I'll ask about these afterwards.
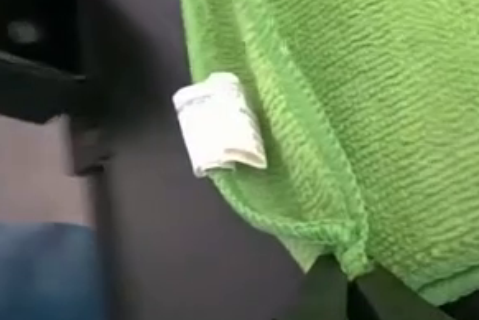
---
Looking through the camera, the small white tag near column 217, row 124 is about 120 millimetres away.
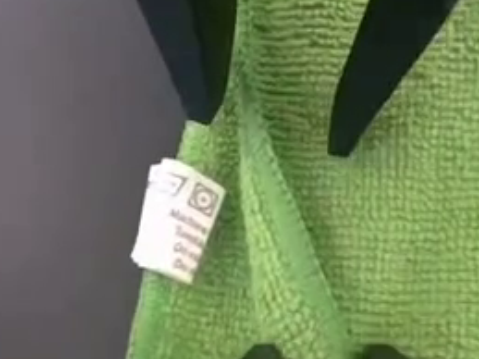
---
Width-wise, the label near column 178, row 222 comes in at 14 millimetres.
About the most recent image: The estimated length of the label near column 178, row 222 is 22 millimetres.
